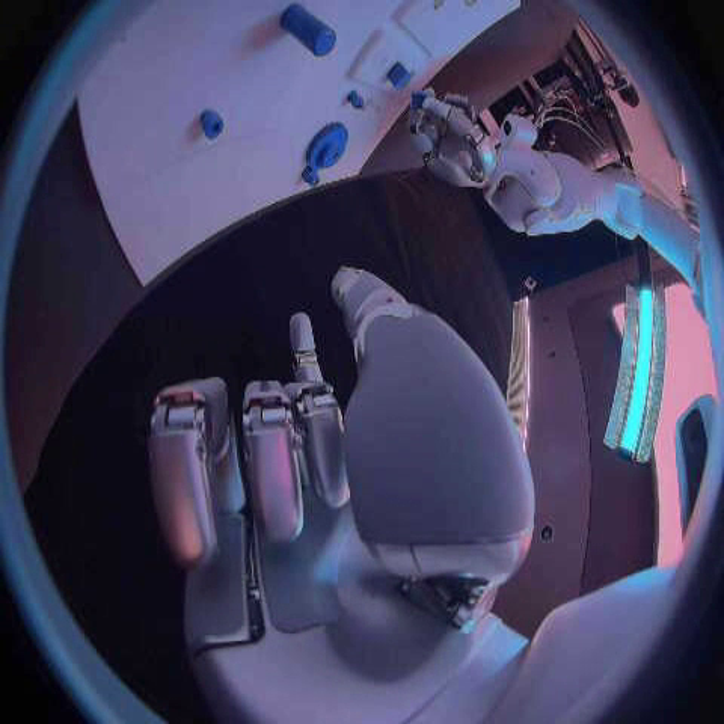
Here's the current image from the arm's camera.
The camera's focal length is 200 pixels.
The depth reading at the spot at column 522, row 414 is 1.29 meters.
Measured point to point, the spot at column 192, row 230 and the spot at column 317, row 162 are 0.16 meters apart.
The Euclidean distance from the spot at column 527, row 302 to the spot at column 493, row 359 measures 1.38 meters.
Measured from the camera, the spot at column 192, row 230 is 0.15 meters away.
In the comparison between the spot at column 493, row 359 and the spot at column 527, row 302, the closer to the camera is the spot at column 493, row 359.
